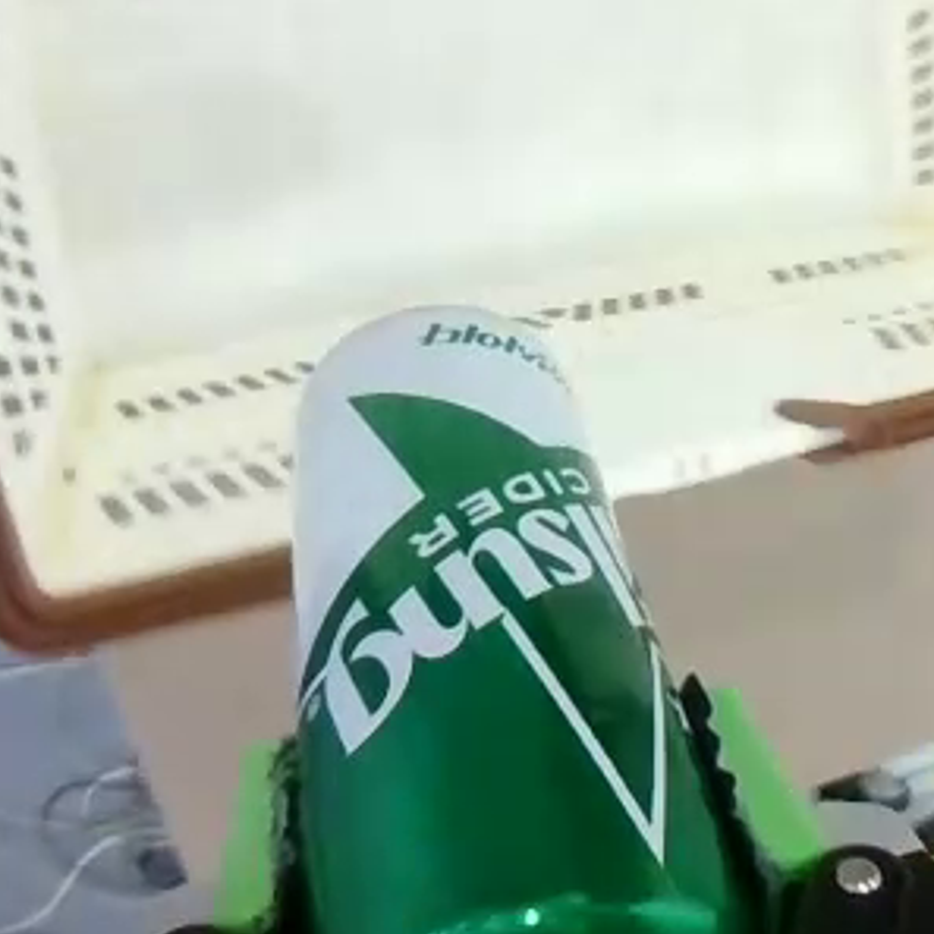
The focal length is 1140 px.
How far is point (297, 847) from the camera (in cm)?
12.9
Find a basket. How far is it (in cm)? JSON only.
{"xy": [740, 36], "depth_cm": 46.6}
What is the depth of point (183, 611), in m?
0.277
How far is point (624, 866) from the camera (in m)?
0.110
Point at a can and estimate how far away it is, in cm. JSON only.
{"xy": [529, 910], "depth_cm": 10.5}
